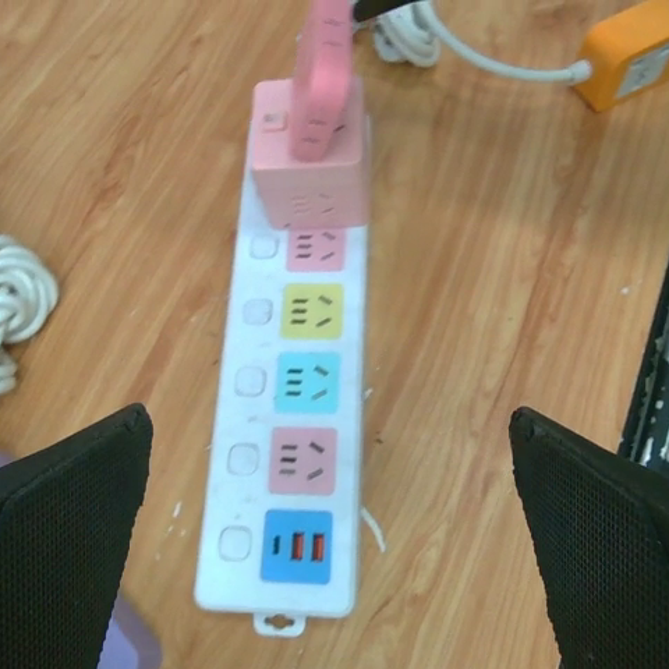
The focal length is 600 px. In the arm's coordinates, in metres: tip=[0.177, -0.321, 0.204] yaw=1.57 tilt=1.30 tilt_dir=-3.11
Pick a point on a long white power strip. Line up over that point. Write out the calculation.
Long white power strip: pixel (280, 547)
Where the gripper would land: (376, 523)
Error right in the image ~ -0.044 m
Error up in the image ~ -0.015 m
Image right, in the arm's axes = (cos(yaw), sin(yaw)) = (cos(1.57), sin(1.57)) = (0.001, 1.000)
Image up, in the arm's axes = (-sin(yaw), cos(yaw)) = (-1.000, 0.001)
Move = error right * image right + error up * image up = -0.044 * (0.001, 1.000) + (-0.015) * (-1.000, 0.001) = (0.015, -0.044) m
Target = tip + move = (0.177, -0.321) + (0.015, -0.044) = (0.192, -0.365) m
Length of the move = sqrt(0.015**2 + (-0.044)**2) = 0.046 m
Lined up before the move (within 0.02 m)? 0.046 >= 0.02, so no
